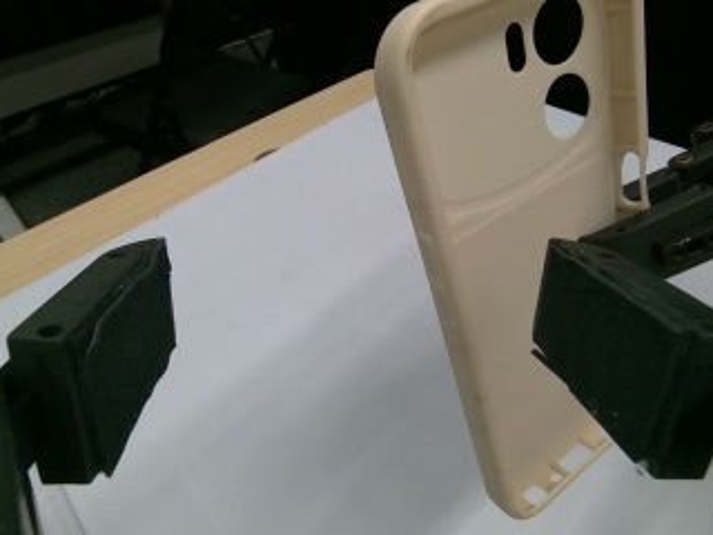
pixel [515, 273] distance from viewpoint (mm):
147
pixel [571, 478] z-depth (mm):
180
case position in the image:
[509, 224]
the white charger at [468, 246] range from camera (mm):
Not in the image
